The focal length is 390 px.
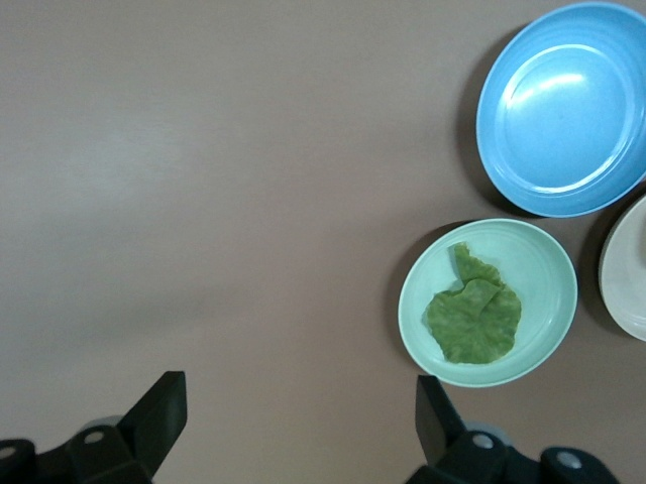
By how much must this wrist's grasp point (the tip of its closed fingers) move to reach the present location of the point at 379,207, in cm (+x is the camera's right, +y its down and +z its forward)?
(6.8, -10.5, 26.1)

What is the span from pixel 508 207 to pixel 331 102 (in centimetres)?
22.4

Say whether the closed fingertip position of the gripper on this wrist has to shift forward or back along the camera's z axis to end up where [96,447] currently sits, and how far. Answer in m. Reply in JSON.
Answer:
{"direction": "back", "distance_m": 0.064}

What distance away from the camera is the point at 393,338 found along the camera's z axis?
466 millimetres

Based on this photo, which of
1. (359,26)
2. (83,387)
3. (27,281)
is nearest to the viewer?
(359,26)

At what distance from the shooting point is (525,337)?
0.458 m

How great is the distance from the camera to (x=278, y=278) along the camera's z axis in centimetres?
44.2

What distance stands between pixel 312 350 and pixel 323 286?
0.081 meters

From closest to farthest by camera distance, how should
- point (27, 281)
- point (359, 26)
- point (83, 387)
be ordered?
point (359, 26) < point (27, 281) < point (83, 387)

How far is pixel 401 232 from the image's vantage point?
1.422 ft

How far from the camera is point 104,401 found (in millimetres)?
474

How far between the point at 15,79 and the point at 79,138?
0.251 ft

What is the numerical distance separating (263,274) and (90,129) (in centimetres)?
23.2

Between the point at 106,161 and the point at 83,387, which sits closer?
the point at 106,161

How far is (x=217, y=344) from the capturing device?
459 mm

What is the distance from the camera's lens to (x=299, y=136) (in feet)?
1.326

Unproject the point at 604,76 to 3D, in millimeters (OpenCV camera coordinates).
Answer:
(282, -173, 394)

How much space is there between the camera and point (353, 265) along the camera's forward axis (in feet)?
1.447

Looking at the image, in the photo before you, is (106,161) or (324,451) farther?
(324,451)

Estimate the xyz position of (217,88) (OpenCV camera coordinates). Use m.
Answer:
(-0.109, -0.158, 0.389)

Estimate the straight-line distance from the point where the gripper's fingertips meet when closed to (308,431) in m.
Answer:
0.372

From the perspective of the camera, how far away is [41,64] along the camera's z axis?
378 mm

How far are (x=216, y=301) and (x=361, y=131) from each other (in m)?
0.247

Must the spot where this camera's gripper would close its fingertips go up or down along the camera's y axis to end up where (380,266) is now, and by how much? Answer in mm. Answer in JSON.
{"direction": "up", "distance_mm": 39}

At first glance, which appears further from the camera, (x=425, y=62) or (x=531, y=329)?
(x=531, y=329)

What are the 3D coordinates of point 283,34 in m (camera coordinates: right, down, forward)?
(-0.042, -0.207, 0.380)

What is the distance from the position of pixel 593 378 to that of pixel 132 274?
57.2 centimetres
